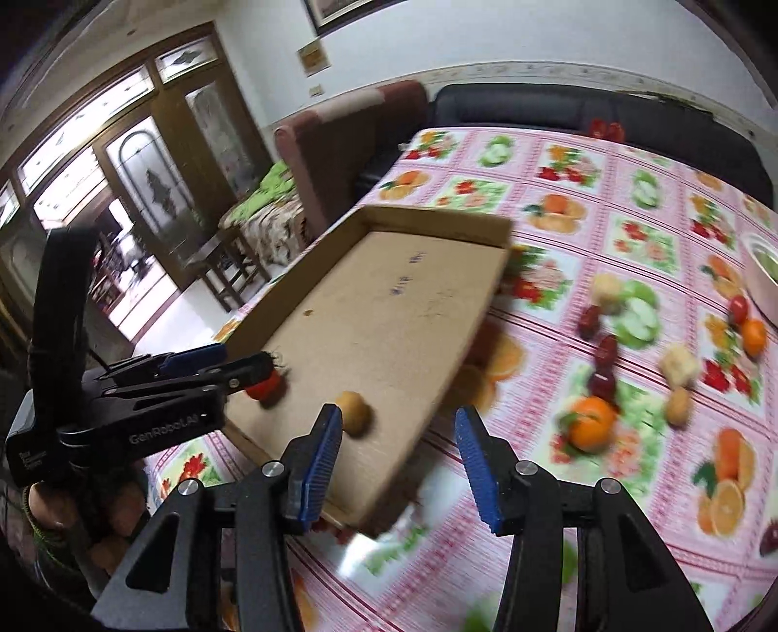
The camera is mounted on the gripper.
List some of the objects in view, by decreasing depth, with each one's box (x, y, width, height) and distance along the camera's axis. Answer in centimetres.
green cloth: [227, 161, 68, 64], 198.0 cm
wooden stool: [187, 227, 83, 85], 159.5 cm
red date: [578, 306, 23, 35], 20.2 cm
red date: [594, 334, 25, 37], 18.1 cm
orange tangerine: [567, 396, 49, 57], 14.2 cm

